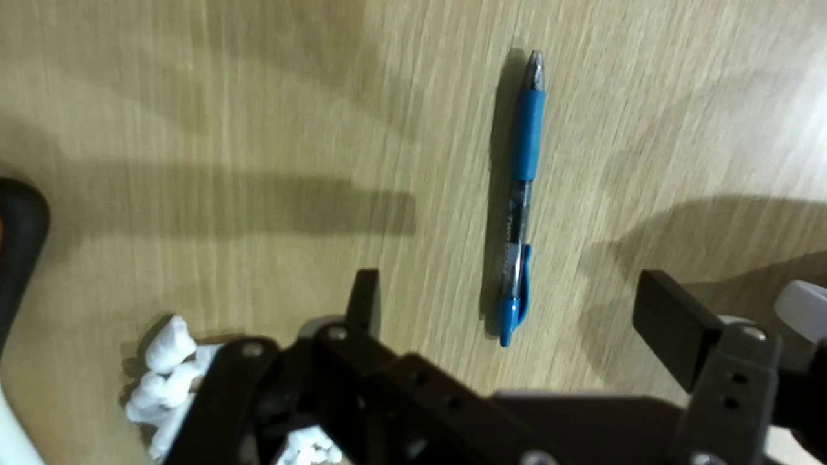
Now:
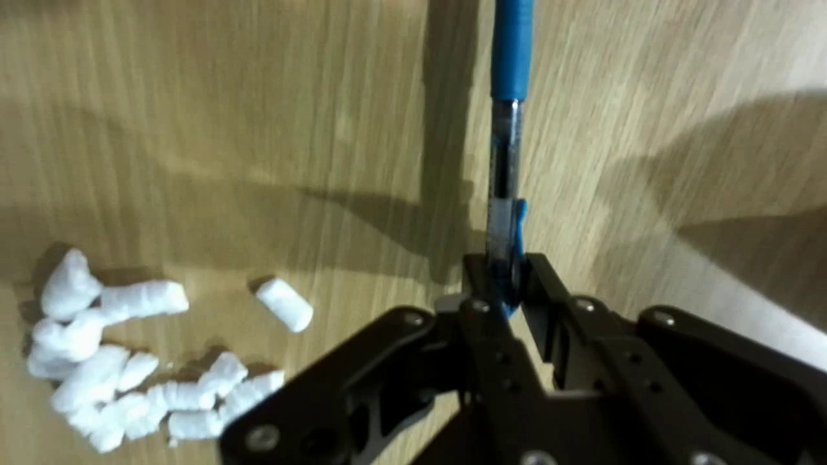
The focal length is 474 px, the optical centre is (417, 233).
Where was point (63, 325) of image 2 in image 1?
[165, 377]
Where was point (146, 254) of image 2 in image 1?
[233, 317]
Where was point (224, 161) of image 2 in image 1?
[301, 247]
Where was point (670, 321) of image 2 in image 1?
on the gripper
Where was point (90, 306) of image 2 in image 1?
[185, 361]
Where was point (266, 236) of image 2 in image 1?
[329, 302]
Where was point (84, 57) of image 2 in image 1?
[205, 176]
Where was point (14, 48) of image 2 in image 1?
[154, 170]
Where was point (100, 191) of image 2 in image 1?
[203, 270]
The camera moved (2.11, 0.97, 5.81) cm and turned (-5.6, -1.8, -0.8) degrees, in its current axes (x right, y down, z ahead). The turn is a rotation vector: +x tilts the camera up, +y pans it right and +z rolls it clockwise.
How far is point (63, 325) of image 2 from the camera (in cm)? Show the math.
Match in image 1: (165, 377)
Lens distortion: small
Corrected for the turn = (165, 377) rotated by (5.6, 1.8, 0.8) degrees = (188, 323)
Parallax in x = 188 − 63 = 125 px
Pixels from centre = 188 − 417 = -229 px
Depth = (focal length × move right − pixels from centre × move ahead) ÷ parallax = (474 × 2.11 − (-229) × 5.81) ÷ 125 = (1000.14 − (-1330.49)) ÷ 125 = 2330.63 ÷ 125 = 18.6 cm
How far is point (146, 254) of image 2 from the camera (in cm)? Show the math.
Match in image 1: (233, 317)
Lens distortion: small
Corrected for the turn = (233, 317) rotated by (5.6, 1.8, 0.8) degrees = (251, 267)
Parallax in x = 251 − 146 = 105 px
Pixels from centre = 251 − 417 = -166 px
Depth = (focal length × move right − pixels from centre × move ahead) ÷ parallax = (474 × 2.11 − (-166) × 5.81) ÷ 105 = (1000.14 − (-964.46)) ÷ 105 = 1964.6 ÷ 105 = 18.7 cm
